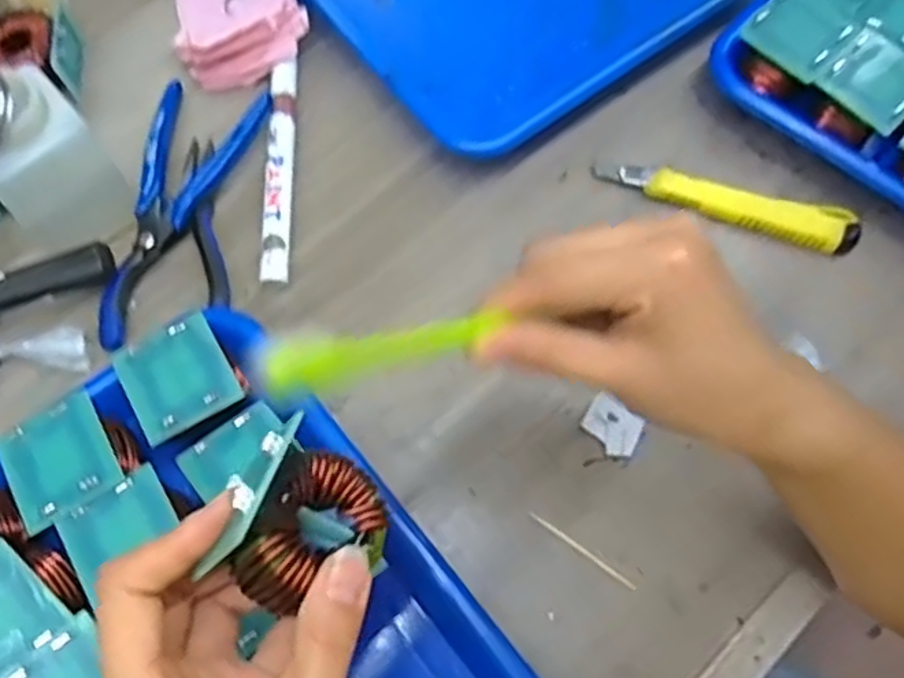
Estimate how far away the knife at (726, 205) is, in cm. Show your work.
Edges: (594, 176), (860, 237)
Actual span parallel to the image plane ~ 14.7 cm
Apparent span = sqrt((860 - 594)**2 + (237 - 176)**2) = 273 px
Focal length ~ 790 px
Depth = focal length * actual span / apparent span = 790 * 14.7 / 273 = 42.5 cm
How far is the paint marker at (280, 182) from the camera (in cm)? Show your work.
Edges: (284, 61), (273, 284)
Actual span parallel to the image plane ~ 12.1 cm
Apparent span = sqrt((284 - 273)**2 + (284 - 61)**2) = 223 px
Depth = focal length * actual span / apparent span = 790 * 12.1 / 223 = 42.9 cm
